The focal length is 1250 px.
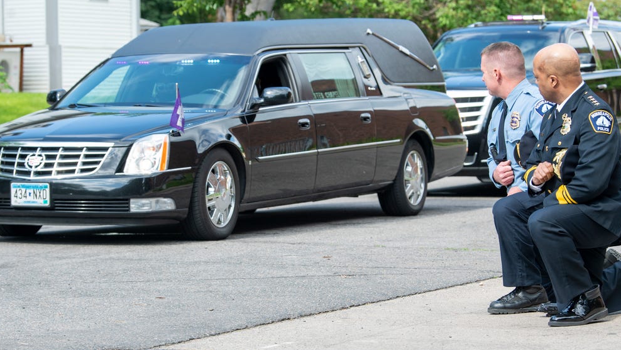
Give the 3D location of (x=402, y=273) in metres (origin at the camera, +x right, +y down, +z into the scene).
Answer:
(0.63, 0.67, 8.51)

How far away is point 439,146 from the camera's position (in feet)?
42.8

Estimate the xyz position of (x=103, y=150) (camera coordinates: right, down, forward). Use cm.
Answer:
(-161, -19, 970)

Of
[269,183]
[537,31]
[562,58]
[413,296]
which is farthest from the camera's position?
[537,31]

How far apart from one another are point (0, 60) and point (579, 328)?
27.2 m

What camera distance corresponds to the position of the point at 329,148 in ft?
37.6

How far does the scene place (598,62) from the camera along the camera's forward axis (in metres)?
16.5

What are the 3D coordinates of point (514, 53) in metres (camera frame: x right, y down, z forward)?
(1.14, -0.68, 7.00)

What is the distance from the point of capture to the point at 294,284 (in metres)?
7.98

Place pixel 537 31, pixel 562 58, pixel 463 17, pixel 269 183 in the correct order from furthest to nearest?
1. pixel 463 17
2. pixel 537 31
3. pixel 269 183
4. pixel 562 58

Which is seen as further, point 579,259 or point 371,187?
point 371,187

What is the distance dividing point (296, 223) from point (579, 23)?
6.62 meters

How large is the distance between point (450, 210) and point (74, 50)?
21668mm

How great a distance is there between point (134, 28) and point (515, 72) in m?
28.6

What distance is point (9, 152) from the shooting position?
1006 centimetres

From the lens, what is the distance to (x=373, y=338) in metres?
6.21

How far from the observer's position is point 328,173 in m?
11.5

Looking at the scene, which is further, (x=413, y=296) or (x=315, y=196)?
(x=315, y=196)

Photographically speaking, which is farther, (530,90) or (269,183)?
(269,183)

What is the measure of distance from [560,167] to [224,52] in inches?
215

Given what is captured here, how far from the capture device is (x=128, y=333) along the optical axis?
6.37 m

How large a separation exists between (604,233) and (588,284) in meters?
0.28

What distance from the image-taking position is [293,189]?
11109 millimetres
